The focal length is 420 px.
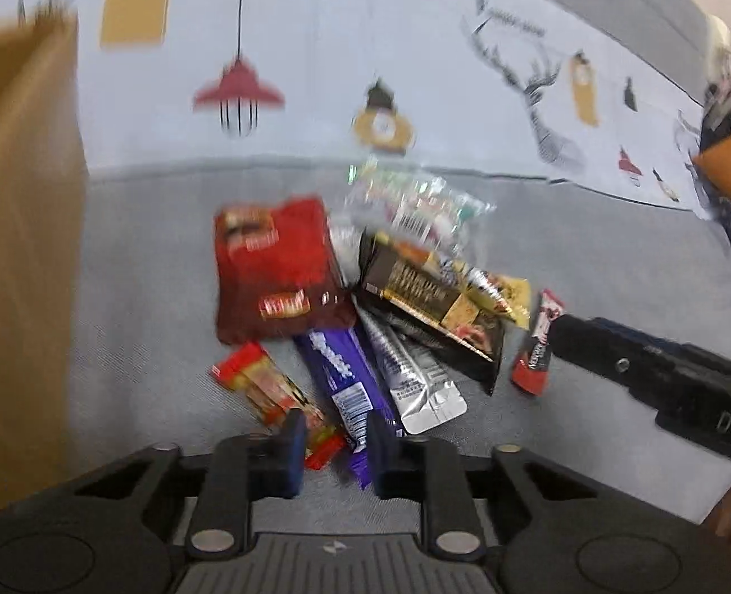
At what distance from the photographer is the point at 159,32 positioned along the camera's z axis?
0.273 meters

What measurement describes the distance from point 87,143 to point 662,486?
0.524m

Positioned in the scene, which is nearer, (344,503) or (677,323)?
(344,503)

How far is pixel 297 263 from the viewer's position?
252mm

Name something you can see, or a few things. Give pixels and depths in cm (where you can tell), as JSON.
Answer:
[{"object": "black-and-gold packet", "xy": [434, 303], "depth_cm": 24.7}, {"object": "red bag", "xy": [273, 269], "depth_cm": 24.4}, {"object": "red-white bar", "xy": [537, 348]}, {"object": "small red-yellow pack", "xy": [271, 393], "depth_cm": 20.0}, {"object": "silver pouch", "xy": [417, 387], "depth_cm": 22.9}, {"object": "clear candy bag", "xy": [417, 207]}]

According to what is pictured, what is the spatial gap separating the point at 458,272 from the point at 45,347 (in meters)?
0.239

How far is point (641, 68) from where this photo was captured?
1.917 feet

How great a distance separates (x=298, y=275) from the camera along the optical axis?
0.247m

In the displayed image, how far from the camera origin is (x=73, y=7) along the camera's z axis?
9.02 inches

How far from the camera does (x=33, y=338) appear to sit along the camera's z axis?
0.131 metres

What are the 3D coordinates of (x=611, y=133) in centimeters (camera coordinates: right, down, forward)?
(39.8, -26.7, 55.8)

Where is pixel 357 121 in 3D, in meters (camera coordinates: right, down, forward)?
(-0.006, -0.156, 0.353)

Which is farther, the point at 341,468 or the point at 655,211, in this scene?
the point at 655,211

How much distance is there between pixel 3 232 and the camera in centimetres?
10.0

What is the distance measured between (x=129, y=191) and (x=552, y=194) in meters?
0.414

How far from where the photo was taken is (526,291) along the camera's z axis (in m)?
0.290

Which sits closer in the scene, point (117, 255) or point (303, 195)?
point (117, 255)

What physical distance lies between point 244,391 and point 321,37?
320 mm
